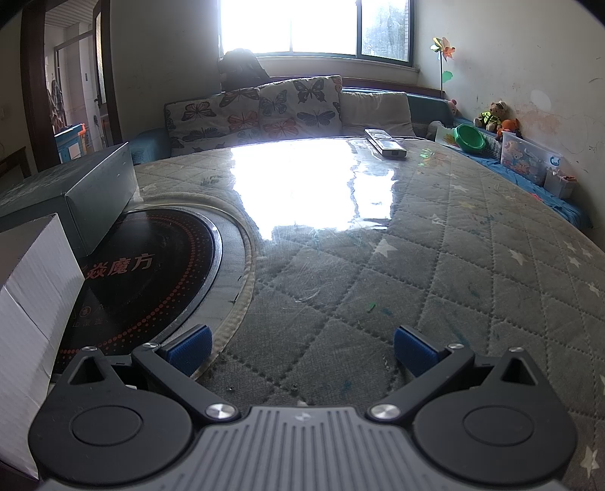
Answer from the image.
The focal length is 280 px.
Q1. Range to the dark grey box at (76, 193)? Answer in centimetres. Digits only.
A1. 19.7

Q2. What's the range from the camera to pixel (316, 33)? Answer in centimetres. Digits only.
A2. 207.6

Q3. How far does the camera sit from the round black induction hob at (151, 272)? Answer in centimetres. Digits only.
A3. 21.0

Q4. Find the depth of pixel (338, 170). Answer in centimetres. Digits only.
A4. 37.7

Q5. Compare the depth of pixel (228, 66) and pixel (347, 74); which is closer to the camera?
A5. pixel (228, 66)

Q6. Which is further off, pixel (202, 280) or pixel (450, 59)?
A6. pixel (450, 59)

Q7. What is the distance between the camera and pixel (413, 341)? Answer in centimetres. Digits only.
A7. 11.5

